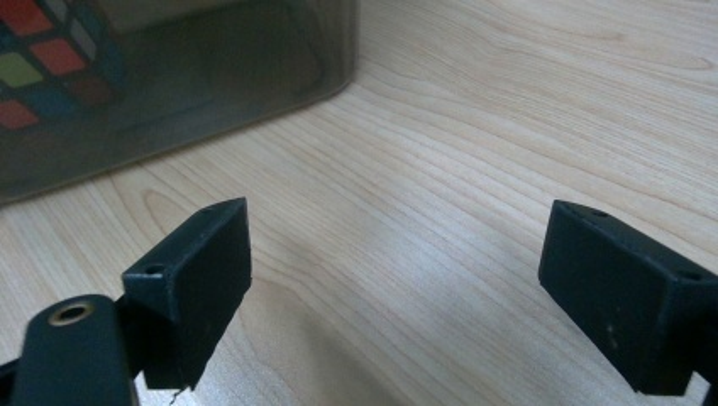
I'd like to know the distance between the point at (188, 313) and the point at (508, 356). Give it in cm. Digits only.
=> 9.3
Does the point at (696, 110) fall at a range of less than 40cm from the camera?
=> yep
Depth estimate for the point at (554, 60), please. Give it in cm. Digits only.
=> 19.0
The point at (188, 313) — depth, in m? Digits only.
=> 0.066
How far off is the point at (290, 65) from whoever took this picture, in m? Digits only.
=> 0.156
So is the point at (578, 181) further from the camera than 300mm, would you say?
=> nope
